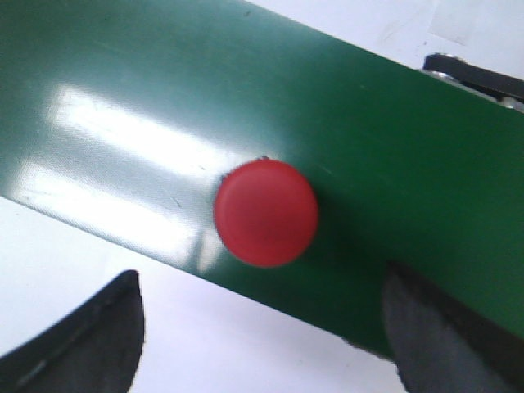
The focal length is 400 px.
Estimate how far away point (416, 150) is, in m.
0.216
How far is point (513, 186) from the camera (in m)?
0.217
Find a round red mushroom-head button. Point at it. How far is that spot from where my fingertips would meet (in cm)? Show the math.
Where the fingertips would meet: pixel (269, 297), depth ≈ 11.7 cm
Round red mushroom-head button: pixel (266, 208), depth ≈ 17.1 cm
Ahead = object depth − fingertip depth = 17.1 − 11.7 = 5.4 cm
Right of the fingertips ≈ 0.0 cm
Down from the fingertips ≈ -2.3 cm
Total distance = √(ahead² + right² + down²) = √(5.4² + 0.0² + (-2.3)²) = 5.9 cm
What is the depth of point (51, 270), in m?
0.286
